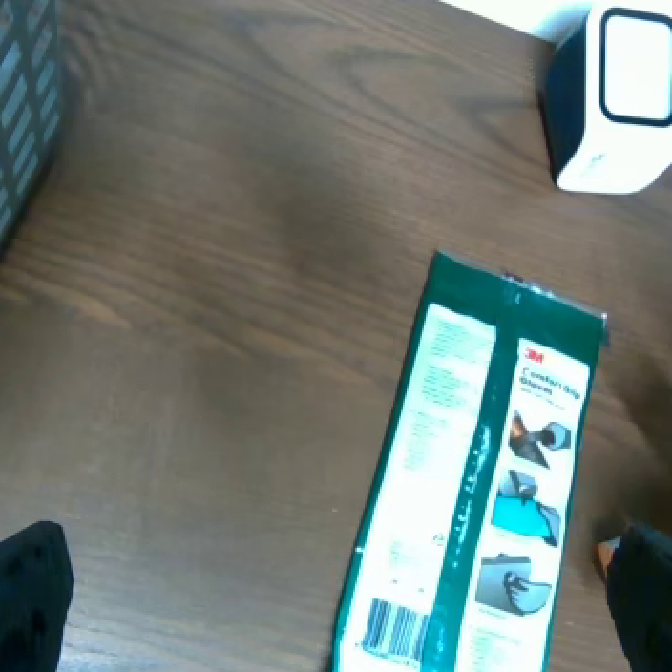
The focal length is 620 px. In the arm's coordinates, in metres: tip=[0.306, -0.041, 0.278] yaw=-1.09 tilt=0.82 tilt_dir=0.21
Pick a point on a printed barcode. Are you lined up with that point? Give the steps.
Printed barcode: at (394, 640)
Where the gripper would land, going straight down: (198, 550)
Offset right in the image ≈ 0.115 m
Offset up in the image ≈ -0.050 m
Image right, in the arm's axes = (cos(yaw), sin(yaw)) = (cos(-1.09), sin(-1.09)) = (0.462, -0.887)
Image up, in the arm's axes = (-sin(yaw), cos(yaw)) = (0.887, 0.462)
Move = offset right · image right + offset up · image up = 0.115 · (0.462, -0.887) + (-0.050) · (0.887, 0.462) = (0.009, -0.125) m
Target = tip + move = (0.306, -0.041) + (0.009, -0.125) = (0.315, -0.166) m
Distance to move = √(0.009² + (-0.125)²) = 0.125 m
Lined up (within 0.02 m)? 0.125 ≥ 0.02, so no
